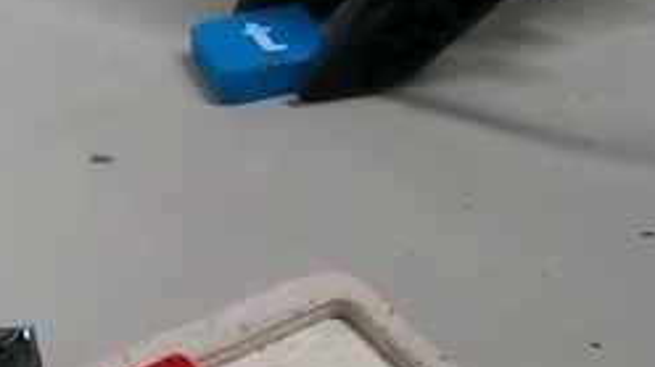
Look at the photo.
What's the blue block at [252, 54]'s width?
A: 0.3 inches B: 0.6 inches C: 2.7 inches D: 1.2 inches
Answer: D
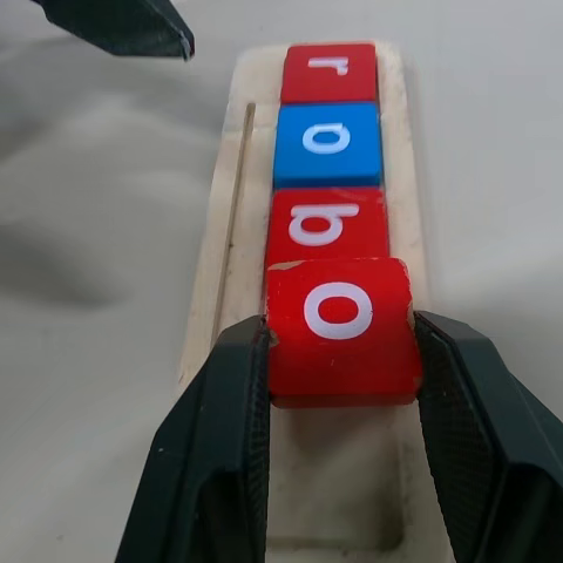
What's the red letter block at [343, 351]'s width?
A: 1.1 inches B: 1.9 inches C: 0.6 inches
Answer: A
